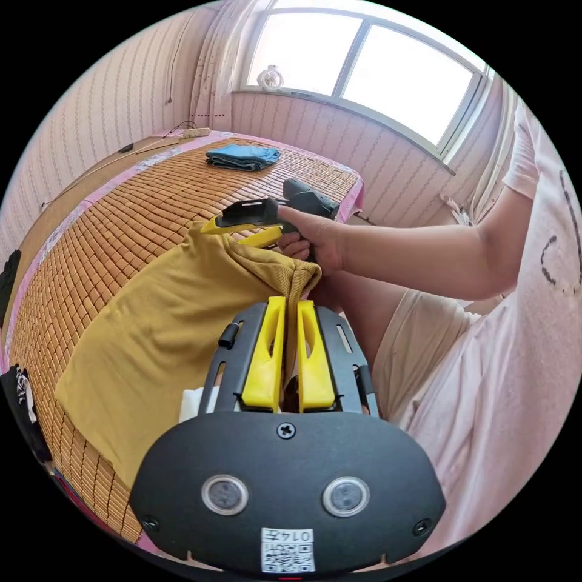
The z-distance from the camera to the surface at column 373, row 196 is 119.8 centimeters.
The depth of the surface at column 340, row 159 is 108.6 centimeters.
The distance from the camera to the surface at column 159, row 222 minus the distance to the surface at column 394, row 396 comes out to 12.1 centimeters.
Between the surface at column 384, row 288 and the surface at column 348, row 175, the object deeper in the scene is the surface at column 348, row 175.
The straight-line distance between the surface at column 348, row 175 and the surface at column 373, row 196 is 71.4 centimeters.
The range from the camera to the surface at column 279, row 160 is 59.6 centimeters.
